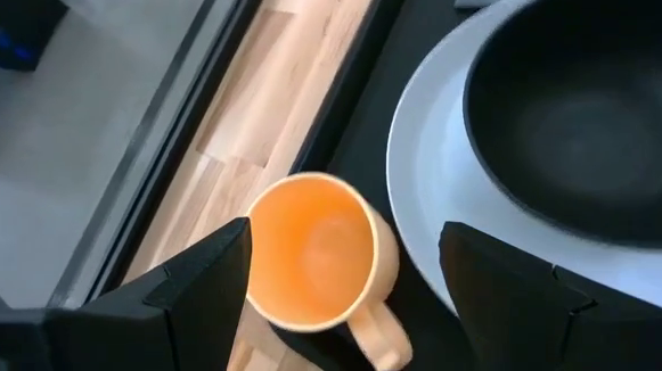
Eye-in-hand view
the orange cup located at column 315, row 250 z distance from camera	27.9 cm.
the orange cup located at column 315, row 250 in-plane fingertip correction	Left 0.8 cm, then down 9.8 cm.
